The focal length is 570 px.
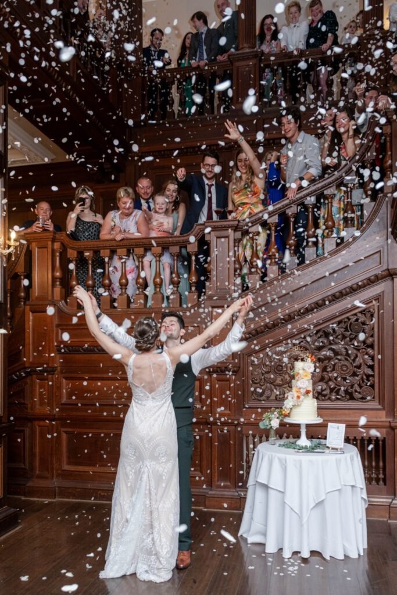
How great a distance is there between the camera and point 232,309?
3504mm

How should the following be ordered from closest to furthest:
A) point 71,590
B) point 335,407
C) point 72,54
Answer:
point 71,590 → point 335,407 → point 72,54

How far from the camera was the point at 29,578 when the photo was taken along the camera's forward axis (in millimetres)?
3535

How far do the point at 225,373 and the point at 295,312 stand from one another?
812 millimetres

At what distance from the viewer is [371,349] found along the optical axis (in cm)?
485

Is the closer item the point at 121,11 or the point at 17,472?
the point at 17,472

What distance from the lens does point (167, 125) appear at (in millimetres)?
7566

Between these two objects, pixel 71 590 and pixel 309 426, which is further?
pixel 309 426

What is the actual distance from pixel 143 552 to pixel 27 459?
7.74 feet

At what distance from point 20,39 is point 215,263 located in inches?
98.6

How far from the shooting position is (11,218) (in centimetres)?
854

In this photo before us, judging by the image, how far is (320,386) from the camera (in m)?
4.88

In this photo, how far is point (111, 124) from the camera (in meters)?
6.96

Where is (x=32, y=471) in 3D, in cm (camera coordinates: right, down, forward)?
(-160, 168, 546)

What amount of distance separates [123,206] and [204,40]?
356 centimetres

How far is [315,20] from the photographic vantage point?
7559mm

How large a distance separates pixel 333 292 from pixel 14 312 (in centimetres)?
307

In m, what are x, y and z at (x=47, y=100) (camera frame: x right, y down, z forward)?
(-1.53, -2.00, 5.76)

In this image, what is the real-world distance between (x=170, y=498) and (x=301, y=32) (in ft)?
21.7

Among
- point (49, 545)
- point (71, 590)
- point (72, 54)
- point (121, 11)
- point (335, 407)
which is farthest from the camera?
point (121, 11)

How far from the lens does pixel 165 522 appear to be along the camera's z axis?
3.45 meters

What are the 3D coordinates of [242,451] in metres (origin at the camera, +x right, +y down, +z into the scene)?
(0.38, 1.35, 4.99)

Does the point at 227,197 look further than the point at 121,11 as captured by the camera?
No
